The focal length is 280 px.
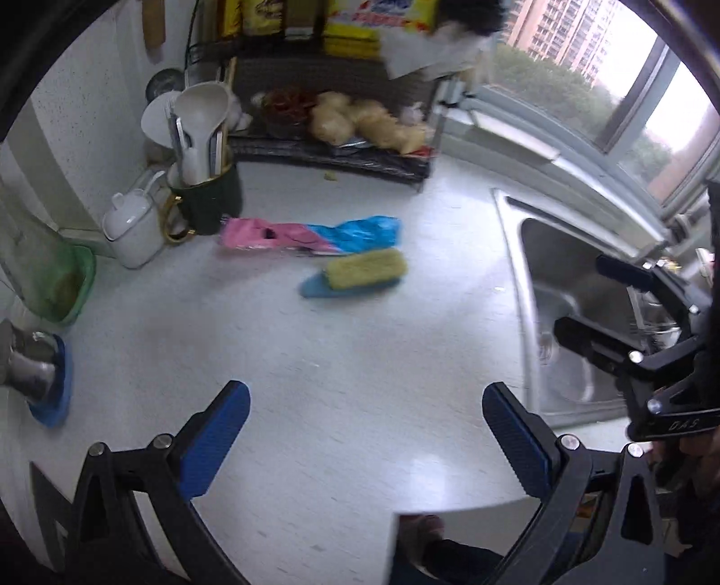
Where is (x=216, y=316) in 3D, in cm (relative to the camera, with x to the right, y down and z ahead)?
(-15.9, 1.6, 26.8)

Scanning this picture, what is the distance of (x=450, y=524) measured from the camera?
192 millimetres

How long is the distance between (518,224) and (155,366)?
21.50 inches

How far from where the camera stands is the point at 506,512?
19.7 centimetres

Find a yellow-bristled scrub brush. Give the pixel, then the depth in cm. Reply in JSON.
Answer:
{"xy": [360, 273], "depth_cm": 29.1}

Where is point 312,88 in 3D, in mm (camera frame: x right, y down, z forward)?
(-73, -309, 305)

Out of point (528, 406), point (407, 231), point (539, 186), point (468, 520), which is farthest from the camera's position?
point (539, 186)

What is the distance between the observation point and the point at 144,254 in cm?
26.4

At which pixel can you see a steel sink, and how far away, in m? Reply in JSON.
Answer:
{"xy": [562, 287], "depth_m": 0.554}

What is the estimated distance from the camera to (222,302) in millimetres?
276

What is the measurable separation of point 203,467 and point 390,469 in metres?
0.20

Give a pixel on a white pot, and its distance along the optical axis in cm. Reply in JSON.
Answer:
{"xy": [132, 225], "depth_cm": 22.2}

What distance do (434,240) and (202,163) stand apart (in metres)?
0.29

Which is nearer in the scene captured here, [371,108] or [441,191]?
[371,108]

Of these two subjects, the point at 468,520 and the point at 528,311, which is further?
the point at 528,311

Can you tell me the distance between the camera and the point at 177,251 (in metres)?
0.29

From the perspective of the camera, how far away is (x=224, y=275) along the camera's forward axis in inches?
11.48

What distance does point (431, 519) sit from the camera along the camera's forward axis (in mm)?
194

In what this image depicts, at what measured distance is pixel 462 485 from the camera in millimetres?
210

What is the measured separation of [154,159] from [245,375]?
36.7cm
